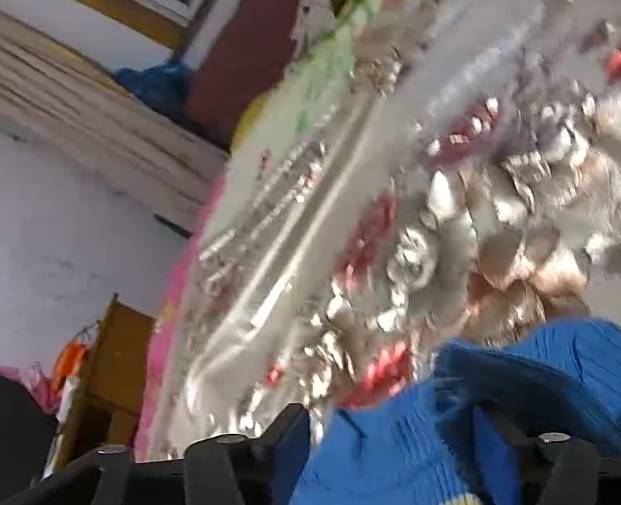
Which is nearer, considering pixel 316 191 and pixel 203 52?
pixel 316 191

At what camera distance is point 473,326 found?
0.285 meters

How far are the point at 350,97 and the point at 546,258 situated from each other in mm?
479

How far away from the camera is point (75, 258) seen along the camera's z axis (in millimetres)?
2234

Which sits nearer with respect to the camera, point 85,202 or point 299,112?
point 299,112

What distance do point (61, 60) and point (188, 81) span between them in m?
0.634

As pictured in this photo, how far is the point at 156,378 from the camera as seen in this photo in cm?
105.8

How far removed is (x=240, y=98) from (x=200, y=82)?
22.1cm

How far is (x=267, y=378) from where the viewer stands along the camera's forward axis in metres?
0.513

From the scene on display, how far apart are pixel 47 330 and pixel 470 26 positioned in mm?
2003

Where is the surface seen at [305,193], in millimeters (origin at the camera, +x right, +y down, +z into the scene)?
(-7, -75, 679)

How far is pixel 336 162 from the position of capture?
61.9cm

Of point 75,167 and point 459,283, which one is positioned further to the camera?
point 75,167

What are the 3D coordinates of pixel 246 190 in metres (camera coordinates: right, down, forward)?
(-0.132, -0.128, 1.097)

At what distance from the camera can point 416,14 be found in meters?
0.646

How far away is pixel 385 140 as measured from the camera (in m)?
0.539

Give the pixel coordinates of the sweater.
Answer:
[569, 386]

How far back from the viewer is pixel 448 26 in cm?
53.5
